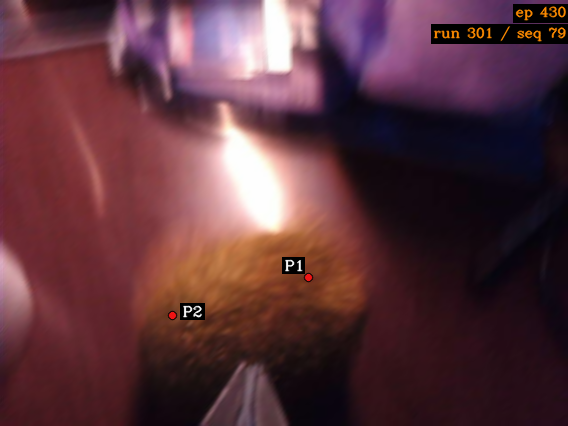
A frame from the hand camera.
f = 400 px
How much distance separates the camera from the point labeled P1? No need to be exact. 165 millimetres
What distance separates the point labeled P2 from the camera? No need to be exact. 150 millimetres
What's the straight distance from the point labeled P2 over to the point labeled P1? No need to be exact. 54 millimetres
